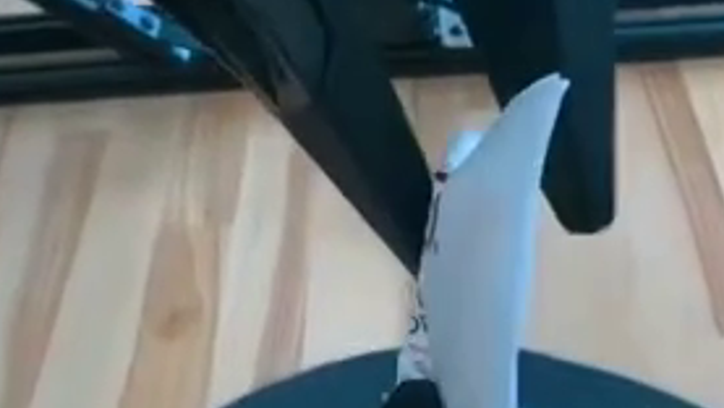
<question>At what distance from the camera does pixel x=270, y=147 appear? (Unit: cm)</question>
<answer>About 51.2 centimeters.</answer>
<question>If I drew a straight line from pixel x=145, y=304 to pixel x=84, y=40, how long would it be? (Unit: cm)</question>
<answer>Somewhere around 22.1 centimeters.</answer>
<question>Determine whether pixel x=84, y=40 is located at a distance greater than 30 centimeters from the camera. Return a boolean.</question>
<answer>True</answer>
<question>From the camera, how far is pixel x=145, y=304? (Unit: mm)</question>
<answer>Its depth is about 441 millimeters.</answer>
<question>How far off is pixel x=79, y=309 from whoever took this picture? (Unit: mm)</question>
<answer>It's roughly 443 millimeters from the lens.</answer>
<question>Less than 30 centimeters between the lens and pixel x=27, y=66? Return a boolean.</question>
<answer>False</answer>
